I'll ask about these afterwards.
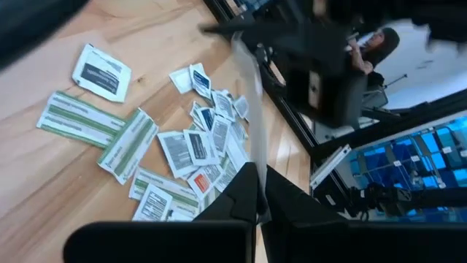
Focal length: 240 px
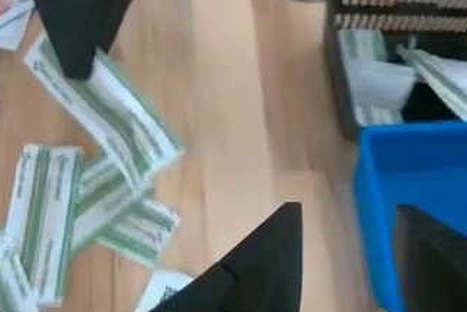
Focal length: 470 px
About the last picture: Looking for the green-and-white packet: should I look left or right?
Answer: left
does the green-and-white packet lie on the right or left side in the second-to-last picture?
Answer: left
